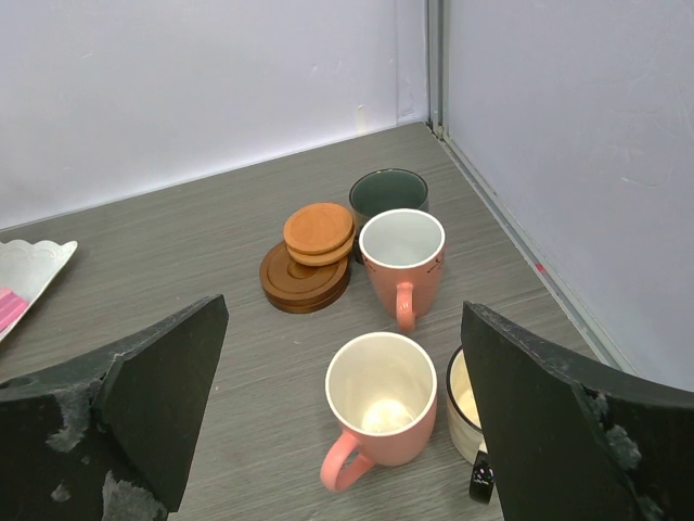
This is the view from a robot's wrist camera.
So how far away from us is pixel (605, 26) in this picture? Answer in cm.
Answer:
~35.7 cm
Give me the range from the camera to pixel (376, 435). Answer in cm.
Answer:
~28.5 cm
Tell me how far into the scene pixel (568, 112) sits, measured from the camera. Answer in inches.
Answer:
~16.8 in
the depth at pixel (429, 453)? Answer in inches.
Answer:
~14.4 in
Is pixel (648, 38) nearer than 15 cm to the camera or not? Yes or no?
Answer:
no
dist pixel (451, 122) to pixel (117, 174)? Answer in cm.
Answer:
~57.6 cm
